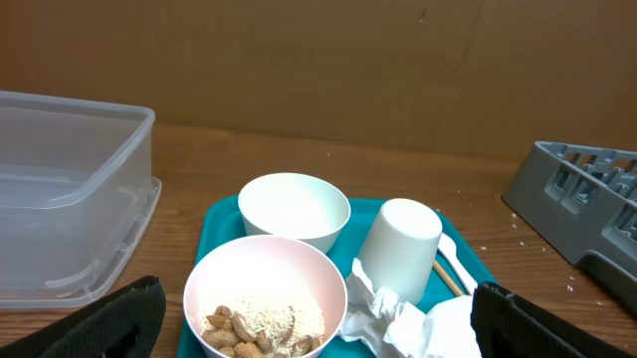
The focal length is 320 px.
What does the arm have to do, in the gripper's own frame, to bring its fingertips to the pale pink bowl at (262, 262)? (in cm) 5.0 cm left; 11.9 cm down; 15.3 cm forward
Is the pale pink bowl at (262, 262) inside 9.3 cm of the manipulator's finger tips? No
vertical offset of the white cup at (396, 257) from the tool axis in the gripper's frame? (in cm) 11.0 cm down
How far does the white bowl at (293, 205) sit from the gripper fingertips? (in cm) 29.3 cm
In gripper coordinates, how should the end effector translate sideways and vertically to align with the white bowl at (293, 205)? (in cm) 3.1 cm left; 12.5 cm down
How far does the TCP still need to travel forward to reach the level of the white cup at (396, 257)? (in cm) 15.1 cm
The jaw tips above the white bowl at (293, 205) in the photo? No
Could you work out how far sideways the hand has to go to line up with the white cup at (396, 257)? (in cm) 6.7 cm right
